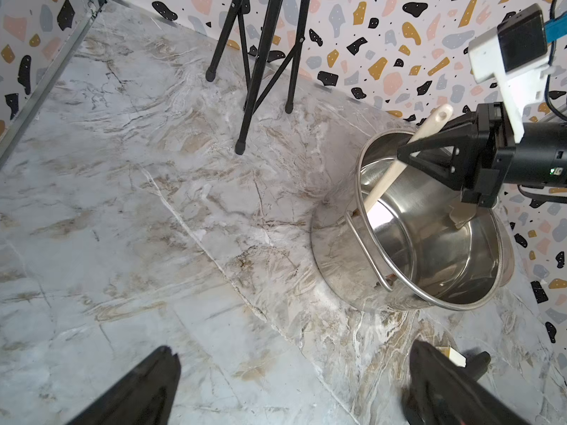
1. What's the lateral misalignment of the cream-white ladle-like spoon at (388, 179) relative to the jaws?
right 128 millimetres
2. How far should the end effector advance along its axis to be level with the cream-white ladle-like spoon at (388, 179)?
252 millimetres
